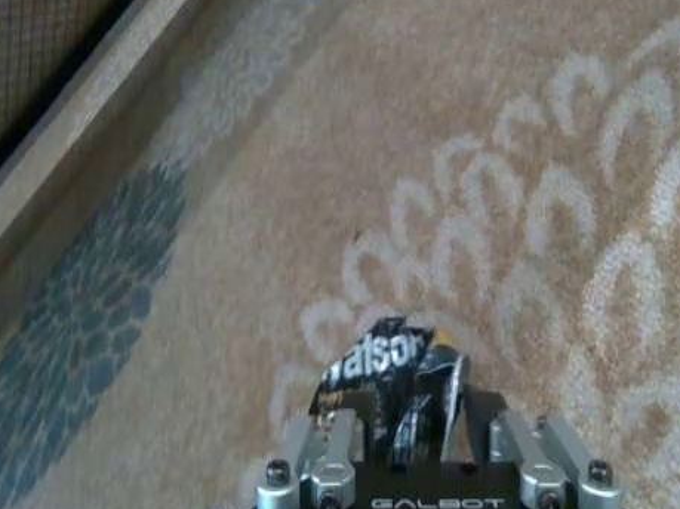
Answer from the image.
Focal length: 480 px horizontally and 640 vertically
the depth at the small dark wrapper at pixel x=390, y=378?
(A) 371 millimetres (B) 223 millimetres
B
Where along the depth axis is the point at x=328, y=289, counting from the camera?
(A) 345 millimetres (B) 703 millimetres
A
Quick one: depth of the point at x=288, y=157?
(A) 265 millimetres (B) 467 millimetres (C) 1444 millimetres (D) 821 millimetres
B
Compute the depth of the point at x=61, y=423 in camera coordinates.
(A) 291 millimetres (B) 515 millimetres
B
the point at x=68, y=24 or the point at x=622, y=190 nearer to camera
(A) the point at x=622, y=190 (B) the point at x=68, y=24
A
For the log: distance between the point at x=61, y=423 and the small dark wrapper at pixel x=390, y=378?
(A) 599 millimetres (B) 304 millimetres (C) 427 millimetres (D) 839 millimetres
C
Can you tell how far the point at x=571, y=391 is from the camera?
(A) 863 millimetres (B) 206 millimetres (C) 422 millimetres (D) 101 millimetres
B
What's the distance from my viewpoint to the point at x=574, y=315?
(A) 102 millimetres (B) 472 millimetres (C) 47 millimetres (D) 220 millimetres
D
